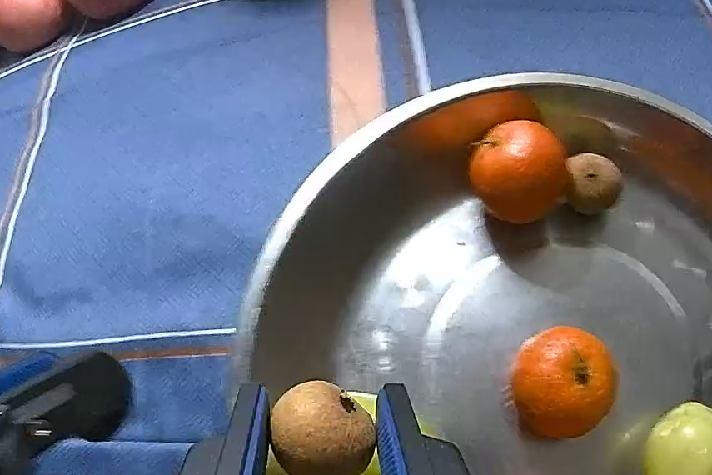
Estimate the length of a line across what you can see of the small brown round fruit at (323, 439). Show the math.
Physical span ≈ 2.5 cm
Edges: (281, 397), (358, 474)
Apparent span = √((358 - 281)² + (474 - 397)²) = 109 px
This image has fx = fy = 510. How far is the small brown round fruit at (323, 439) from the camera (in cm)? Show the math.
Distance = focal length × physical span / apparent span = 510 × 2.5 / 109 = 11.7 cm
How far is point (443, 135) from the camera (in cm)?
19.4
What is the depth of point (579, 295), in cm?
18.0
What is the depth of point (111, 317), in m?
0.220
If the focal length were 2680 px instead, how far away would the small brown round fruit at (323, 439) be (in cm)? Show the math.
Distance = focal length × physical span / apparent span = 2680 × 2.5 / 109 = 61.5 cm
